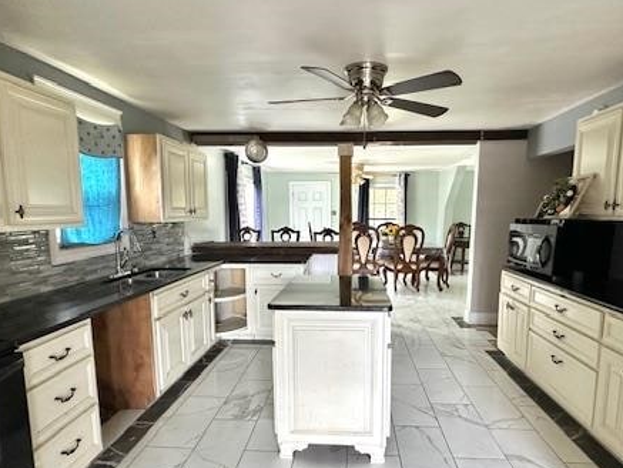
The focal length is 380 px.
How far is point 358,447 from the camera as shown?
2082 millimetres

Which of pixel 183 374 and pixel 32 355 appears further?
pixel 183 374

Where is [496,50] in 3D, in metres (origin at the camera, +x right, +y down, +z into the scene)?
(1.09, -1.06, 2.26)

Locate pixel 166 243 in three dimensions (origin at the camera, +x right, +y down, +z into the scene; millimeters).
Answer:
(-1511, 111, 4075)

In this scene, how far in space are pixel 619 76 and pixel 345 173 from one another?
2.03 meters

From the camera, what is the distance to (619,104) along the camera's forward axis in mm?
2533

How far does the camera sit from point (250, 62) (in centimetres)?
249

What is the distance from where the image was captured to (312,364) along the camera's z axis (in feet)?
6.85

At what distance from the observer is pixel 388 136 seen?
4599mm

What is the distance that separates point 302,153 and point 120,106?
3468 millimetres

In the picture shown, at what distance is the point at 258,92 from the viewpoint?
10.2 ft

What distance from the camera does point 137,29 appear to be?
2074 millimetres

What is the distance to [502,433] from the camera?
2310 millimetres

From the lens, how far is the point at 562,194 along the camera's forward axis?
2987mm

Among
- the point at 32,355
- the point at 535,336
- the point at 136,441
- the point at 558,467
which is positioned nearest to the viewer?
the point at 32,355

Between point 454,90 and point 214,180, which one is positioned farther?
point 214,180

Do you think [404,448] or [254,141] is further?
[254,141]

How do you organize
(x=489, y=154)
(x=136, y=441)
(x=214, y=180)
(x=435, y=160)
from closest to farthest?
(x=136, y=441), (x=489, y=154), (x=214, y=180), (x=435, y=160)

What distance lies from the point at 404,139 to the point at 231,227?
10.1 ft

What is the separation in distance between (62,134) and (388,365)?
226 cm

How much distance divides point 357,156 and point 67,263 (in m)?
5.28

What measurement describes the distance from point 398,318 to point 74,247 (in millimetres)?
3623

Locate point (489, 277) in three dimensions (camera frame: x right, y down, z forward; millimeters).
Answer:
(2165, 535, 4493)
